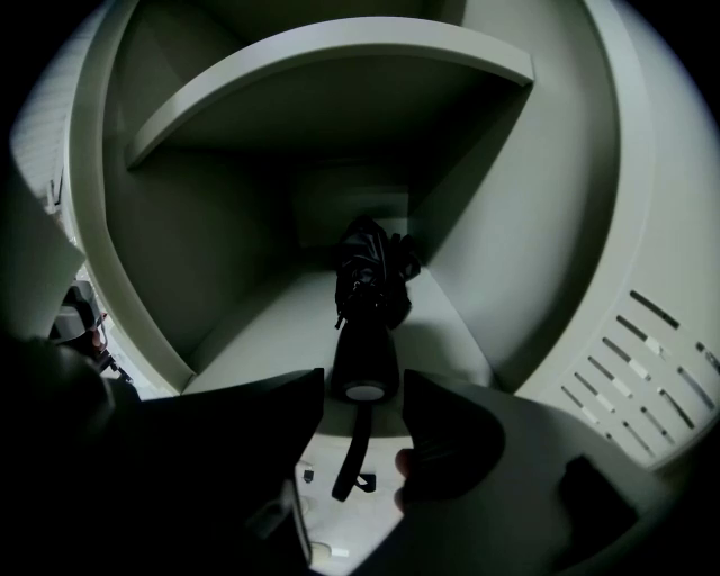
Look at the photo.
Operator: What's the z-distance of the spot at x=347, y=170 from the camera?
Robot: 35.8 cm.
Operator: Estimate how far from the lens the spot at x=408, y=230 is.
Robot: 40.2 cm.
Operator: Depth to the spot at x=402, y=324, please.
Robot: 16.8 cm.
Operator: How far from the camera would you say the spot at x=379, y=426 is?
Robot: 8.7 cm.
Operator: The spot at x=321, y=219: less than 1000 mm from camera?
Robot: Yes.
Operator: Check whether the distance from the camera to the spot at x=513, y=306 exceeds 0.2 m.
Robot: No.
